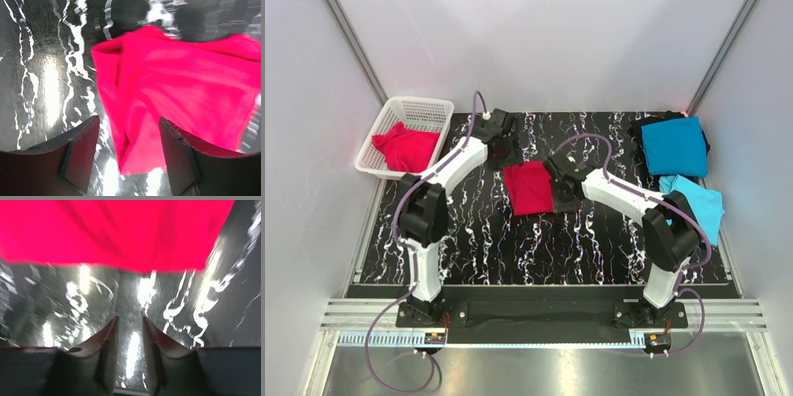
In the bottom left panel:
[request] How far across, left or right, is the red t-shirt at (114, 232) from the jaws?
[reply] left: 0.7 inches
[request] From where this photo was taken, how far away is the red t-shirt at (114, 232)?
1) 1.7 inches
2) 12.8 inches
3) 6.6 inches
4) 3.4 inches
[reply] 3) 6.6 inches
